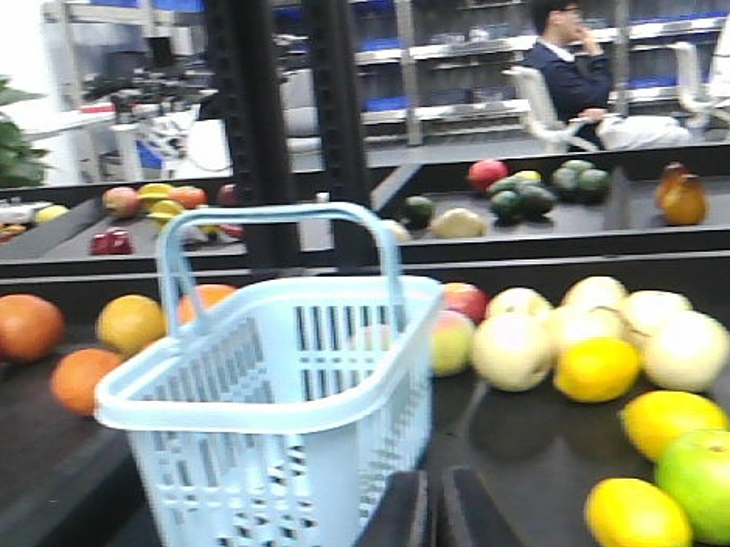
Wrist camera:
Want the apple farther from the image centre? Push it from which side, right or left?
Left
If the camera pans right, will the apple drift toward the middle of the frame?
Yes
